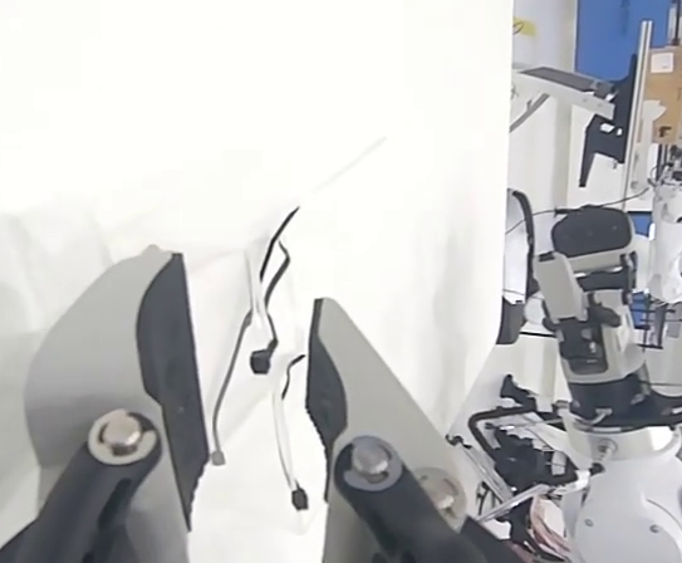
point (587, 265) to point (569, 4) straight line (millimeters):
5548
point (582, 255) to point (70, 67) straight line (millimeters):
446
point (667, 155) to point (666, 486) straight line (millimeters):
2255
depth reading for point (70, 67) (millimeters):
130
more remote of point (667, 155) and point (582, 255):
point (667, 155)
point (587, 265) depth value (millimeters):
497
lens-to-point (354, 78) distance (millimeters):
286
